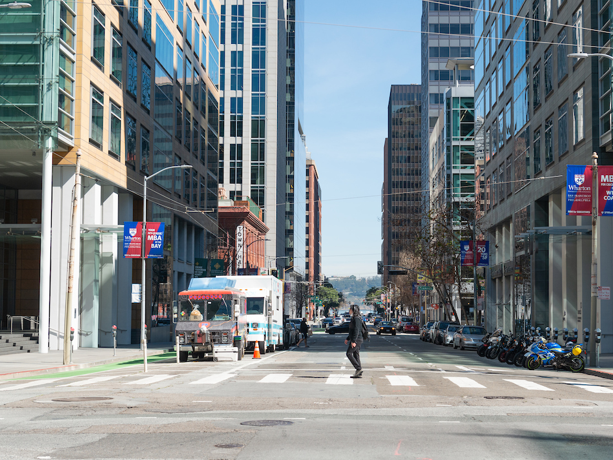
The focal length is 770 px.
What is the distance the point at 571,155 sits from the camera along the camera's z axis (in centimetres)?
3996

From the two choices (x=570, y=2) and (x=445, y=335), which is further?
(x=445, y=335)

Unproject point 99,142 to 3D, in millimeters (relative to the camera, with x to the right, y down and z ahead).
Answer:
(-11276, -4777, 42626)

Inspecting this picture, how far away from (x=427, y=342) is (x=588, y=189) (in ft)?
105

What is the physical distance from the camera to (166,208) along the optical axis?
185ft

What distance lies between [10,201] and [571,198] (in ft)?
118

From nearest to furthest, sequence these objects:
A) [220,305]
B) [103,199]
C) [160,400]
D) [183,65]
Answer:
[160,400] → [220,305] → [103,199] → [183,65]

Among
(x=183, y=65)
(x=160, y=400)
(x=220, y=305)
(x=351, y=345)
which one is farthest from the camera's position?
(x=183, y=65)

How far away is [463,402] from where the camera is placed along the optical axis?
48.8 ft

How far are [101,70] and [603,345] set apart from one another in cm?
2957

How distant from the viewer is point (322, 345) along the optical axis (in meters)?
49.8

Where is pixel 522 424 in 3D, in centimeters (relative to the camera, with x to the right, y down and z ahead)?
(332, 300, 1184)

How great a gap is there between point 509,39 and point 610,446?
2020 inches

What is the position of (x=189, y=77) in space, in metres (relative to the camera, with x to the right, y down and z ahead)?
(-9.92, -12.93, 66.13)

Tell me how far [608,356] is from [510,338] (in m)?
5.38

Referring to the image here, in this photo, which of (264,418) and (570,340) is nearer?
(264,418)

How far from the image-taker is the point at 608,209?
90.7 feet

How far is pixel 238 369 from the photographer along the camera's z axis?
2405 cm

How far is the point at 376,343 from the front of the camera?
53.0 meters

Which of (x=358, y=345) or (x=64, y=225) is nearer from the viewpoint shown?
(x=358, y=345)

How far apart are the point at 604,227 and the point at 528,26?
21.1 metres

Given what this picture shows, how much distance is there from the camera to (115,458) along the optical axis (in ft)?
29.4

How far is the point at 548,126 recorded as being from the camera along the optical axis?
45.9m
